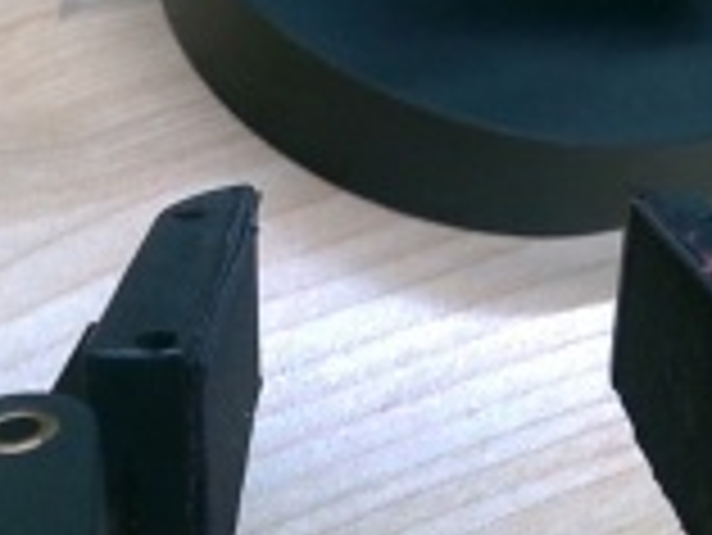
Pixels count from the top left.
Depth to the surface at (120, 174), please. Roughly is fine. about 19 centimeters
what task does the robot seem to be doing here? The task isn't clear, but the gripper is open with nothing between its fingers, so it may be approaching the dark round object or moving away from it.
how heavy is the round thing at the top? Can't tell its weight from a photo.
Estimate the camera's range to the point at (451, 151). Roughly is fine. about 17 centimeters
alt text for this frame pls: Two dark gripper fingers held apart over a pale wood-grain surface, with part of a dark round object behind them.
